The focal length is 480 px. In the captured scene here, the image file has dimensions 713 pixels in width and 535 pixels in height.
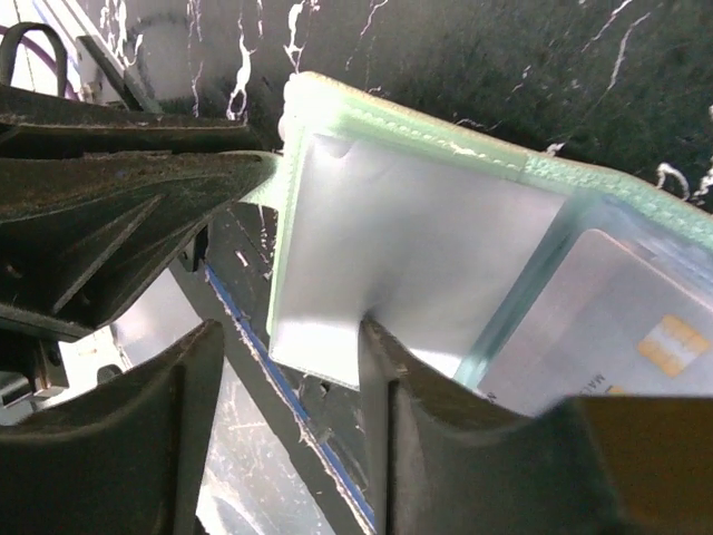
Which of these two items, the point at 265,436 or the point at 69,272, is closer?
the point at 69,272

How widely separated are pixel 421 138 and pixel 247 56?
116 mm

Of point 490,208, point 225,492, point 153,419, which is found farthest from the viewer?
point 225,492

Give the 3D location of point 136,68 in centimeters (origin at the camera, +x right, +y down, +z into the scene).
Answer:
(-13.9, -12.5, 29.3)

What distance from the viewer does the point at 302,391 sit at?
0.269m

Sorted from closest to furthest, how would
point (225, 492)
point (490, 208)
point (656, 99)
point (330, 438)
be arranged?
point (656, 99), point (490, 208), point (330, 438), point (225, 492)

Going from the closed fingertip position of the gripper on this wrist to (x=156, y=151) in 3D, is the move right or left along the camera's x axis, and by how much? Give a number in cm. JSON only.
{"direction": "left", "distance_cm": 3.7}

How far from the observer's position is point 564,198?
0.115 m

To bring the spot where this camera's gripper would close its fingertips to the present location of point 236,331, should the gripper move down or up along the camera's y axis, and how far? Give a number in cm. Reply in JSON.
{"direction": "down", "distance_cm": 2.3}

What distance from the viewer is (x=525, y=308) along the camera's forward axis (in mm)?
128

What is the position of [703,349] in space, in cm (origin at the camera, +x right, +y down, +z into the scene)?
(6.4, 1.5, 9.5)

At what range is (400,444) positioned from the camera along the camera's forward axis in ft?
0.248

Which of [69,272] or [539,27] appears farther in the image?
[69,272]

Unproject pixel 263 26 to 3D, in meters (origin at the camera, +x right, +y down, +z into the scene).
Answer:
(-0.036, -0.092, 0.183)

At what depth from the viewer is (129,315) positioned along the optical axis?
22.10 inches

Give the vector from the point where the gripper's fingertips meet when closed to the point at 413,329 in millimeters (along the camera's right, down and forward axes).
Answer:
(39, 0, 1)

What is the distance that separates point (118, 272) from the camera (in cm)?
15.2

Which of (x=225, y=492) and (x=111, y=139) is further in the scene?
(x=225, y=492)

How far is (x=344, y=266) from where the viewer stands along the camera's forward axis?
14.0 cm

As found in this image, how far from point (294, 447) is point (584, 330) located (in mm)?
228

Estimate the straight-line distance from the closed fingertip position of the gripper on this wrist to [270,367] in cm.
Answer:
15.1

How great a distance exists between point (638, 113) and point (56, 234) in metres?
0.144

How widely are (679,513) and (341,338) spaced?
5.00 inches

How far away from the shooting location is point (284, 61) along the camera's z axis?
0.181 metres

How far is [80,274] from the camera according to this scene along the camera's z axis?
0.437 ft

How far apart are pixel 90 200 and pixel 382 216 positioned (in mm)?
74

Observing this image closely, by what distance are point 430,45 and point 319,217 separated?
55 mm
